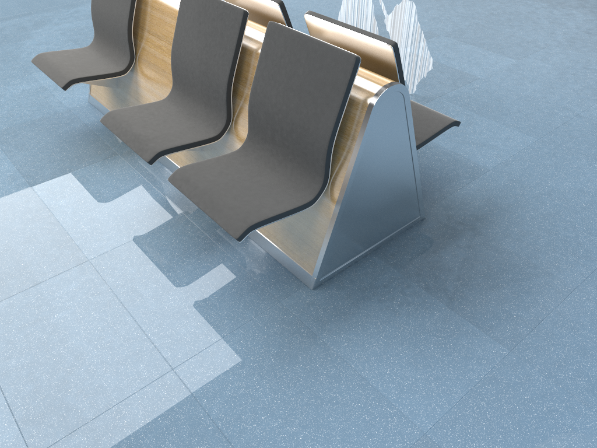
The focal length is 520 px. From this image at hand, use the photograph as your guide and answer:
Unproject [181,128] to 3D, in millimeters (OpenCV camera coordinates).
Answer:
(-546, -446, 2405)

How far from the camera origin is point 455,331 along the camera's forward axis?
197 centimetres

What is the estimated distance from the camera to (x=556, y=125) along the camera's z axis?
3.21 meters

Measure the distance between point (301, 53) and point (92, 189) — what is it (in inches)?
55.3

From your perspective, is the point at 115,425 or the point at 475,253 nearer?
the point at 115,425

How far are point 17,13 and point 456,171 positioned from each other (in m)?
4.45

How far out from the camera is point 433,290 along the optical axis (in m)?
2.14

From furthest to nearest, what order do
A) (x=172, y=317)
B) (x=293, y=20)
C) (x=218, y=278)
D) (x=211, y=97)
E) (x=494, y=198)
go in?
(x=293, y=20), (x=494, y=198), (x=211, y=97), (x=218, y=278), (x=172, y=317)

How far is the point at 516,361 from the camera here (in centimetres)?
187

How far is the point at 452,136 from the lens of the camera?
10.2ft

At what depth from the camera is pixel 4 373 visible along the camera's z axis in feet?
6.01

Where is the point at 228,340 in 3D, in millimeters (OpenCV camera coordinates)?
(-264, 437, 1942)

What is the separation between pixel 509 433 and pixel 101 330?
4.89 feet

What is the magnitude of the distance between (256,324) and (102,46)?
2.12m

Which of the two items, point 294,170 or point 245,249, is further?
point 245,249

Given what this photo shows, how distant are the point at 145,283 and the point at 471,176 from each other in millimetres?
1758

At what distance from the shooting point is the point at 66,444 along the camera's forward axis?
163cm

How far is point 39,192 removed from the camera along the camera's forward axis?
268 centimetres

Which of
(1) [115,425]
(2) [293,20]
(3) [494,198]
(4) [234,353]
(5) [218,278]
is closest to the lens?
(1) [115,425]

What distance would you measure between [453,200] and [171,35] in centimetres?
167

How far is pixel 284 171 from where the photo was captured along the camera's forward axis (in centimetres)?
210

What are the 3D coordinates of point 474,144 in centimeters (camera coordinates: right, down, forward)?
(103, -46, 303)
